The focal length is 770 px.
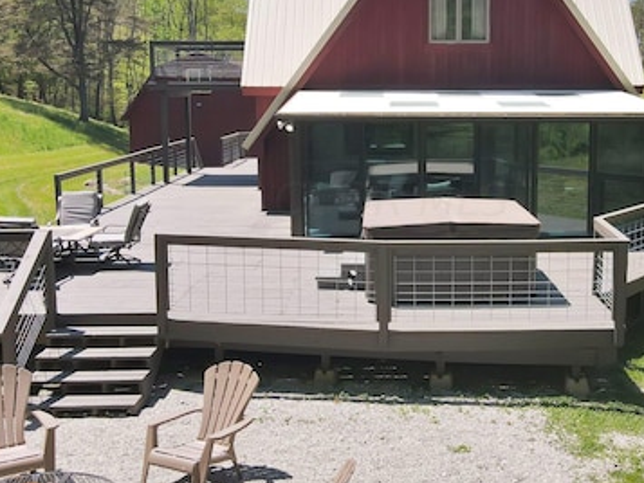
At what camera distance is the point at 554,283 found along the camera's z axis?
10120mm

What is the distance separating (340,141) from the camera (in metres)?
12.4

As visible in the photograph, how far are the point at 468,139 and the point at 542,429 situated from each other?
5789mm

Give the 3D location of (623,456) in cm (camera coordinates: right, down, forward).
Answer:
(292, 209, 736)

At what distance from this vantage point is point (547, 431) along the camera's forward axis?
787 cm

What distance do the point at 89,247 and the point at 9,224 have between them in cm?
184

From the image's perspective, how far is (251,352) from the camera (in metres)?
9.85

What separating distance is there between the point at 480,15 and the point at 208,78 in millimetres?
11274

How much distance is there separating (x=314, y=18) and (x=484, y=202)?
27.2 ft

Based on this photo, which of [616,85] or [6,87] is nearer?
[616,85]

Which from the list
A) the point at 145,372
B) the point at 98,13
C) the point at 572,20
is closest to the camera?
the point at 145,372

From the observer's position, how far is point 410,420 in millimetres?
8162

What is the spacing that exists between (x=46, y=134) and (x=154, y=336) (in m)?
30.7

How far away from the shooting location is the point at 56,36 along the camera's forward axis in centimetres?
4371

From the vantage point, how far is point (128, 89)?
185ft

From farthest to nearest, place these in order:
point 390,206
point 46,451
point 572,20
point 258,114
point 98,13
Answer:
point 98,13 → point 258,114 → point 572,20 → point 390,206 → point 46,451

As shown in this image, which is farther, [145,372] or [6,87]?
[6,87]

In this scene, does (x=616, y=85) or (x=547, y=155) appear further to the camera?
(x=616, y=85)

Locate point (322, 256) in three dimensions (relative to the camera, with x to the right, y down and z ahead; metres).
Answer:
(0.01, 0.22, 11.58)

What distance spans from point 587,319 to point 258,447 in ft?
12.9

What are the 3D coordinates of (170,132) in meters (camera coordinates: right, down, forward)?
(-5.99, -4.38, 31.22)

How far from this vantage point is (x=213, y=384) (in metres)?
7.37

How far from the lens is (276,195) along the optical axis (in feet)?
52.2
